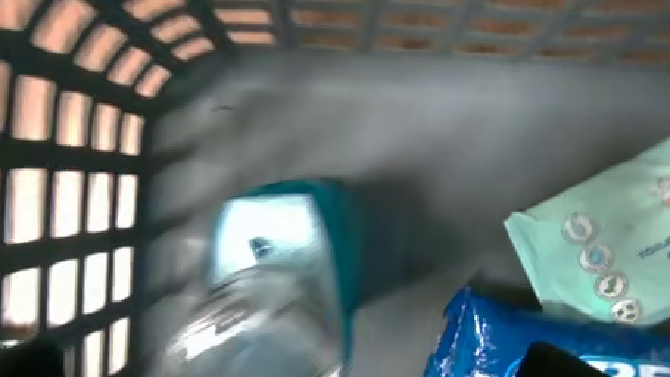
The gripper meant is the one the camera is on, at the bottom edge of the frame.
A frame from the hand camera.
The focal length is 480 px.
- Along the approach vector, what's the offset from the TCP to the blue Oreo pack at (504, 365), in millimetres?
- The axial distance from the jaws to the blue Oreo pack at (504, 365) is 88 millimetres.
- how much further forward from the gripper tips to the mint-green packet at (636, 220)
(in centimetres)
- Along the gripper's pointing direction, the mint-green packet at (636, 220) lies ahead of the fingertips by 11.8 centimetres.
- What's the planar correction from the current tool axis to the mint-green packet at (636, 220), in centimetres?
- The in-plane displacement from the gripper axis to the mint-green packet at (636, 220) amounts to 16.0 centimetres to the right and 3.2 centimetres down.
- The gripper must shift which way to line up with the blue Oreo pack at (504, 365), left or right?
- The side of the gripper that the blue Oreo pack at (504, 365) is on is the right.
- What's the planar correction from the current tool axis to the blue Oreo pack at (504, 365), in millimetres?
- To line the gripper up with the blue Oreo pack at (504, 365) in its own frame, it should move 99 millimetres to the right and 90 millimetres down.
